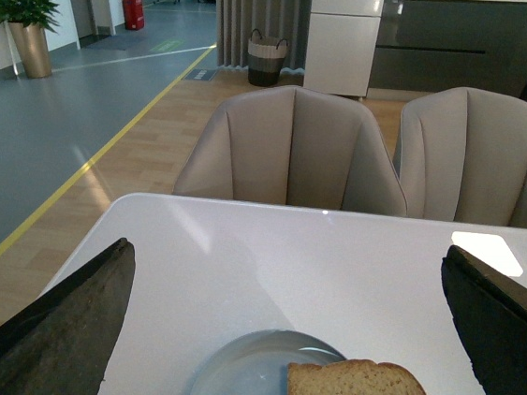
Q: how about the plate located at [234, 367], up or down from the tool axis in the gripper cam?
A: down
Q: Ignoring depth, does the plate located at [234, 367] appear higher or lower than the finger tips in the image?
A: lower
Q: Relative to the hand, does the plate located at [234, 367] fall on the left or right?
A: left
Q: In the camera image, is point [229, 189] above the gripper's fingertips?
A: yes
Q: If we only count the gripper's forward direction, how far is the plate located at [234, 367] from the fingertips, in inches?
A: 7.1 in
